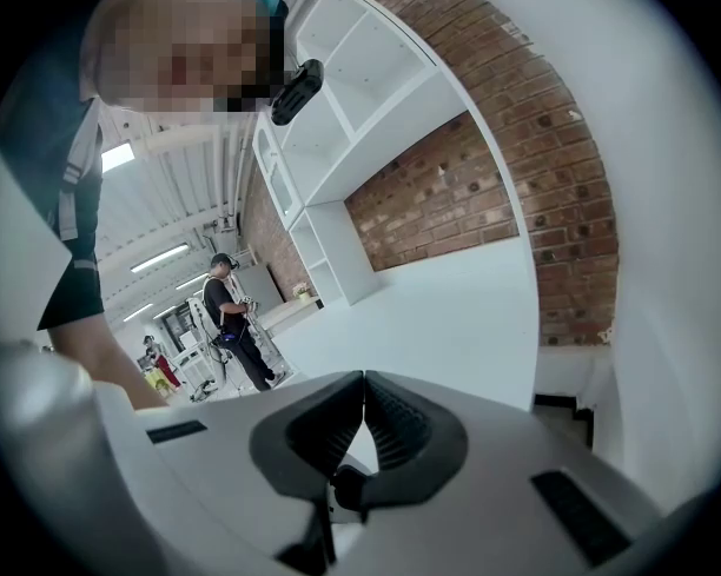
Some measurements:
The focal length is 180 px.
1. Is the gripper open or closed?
The gripper is closed, with its tips touching.
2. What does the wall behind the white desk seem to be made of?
It seems to be made of brick.
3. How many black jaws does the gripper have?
The gripper has two black jaws.
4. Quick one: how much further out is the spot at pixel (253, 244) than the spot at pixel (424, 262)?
239.0 centimeters
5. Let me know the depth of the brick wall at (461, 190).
54.9 centimeters
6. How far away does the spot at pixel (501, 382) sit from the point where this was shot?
19.2 centimeters
